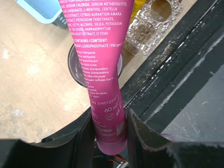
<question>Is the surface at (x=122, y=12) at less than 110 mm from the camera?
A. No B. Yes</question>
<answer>B</answer>
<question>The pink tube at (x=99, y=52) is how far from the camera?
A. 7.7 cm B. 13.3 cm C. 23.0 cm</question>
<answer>A</answer>
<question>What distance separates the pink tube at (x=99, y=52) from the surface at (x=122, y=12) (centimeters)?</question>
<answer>2.2 cm.</answer>
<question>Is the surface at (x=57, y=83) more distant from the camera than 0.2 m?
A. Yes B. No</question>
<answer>A</answer>
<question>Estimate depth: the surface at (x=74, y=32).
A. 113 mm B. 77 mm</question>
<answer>B</answer>
